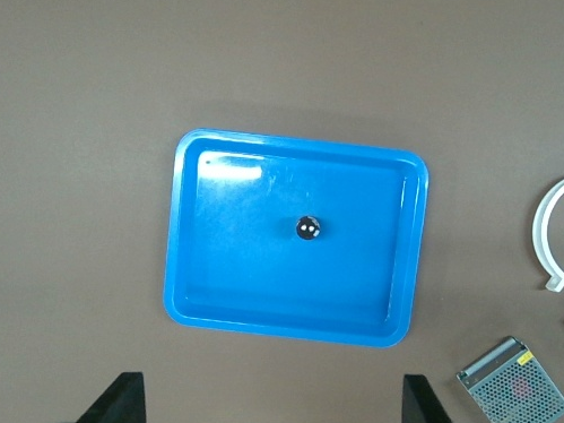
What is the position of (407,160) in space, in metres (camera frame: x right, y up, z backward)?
(0.164, 0.067, -0.569)

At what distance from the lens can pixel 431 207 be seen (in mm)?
602

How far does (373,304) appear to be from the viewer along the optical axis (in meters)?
0.61

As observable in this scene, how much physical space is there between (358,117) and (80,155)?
0.39m

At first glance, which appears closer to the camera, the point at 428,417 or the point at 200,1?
the point at 428,417

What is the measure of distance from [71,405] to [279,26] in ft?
2.01

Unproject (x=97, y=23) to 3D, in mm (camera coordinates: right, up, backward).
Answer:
(-249, 254, -614)

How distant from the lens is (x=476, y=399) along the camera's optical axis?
572mm

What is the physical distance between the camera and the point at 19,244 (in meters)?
0.63

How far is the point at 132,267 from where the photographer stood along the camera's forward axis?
24.52 inches

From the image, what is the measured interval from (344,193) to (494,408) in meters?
0.36

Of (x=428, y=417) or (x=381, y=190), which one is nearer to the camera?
(x=428, y=417)

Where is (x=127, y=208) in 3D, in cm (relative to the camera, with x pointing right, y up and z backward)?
(-21.5, 0.3, -62.0)

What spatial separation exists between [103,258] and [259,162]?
0.848 feet

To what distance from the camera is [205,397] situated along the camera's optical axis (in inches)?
24.59

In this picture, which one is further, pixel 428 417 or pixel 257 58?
pixel 257 58

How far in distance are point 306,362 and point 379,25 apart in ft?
1.57

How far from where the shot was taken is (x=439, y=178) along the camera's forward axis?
60.0 cm

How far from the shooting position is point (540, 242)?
22.73 inches

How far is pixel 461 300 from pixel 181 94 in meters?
0.48

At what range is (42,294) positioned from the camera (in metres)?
0.63
